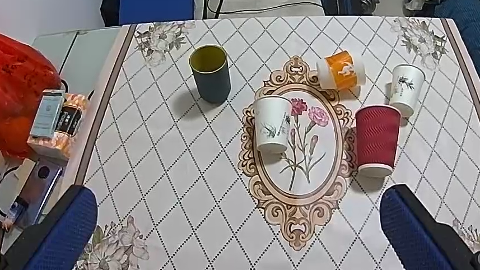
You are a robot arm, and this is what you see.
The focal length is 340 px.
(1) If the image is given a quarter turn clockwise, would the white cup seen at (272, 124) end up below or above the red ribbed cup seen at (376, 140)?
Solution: above
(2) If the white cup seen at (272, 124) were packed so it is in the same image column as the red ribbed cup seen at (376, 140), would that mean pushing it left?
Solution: no
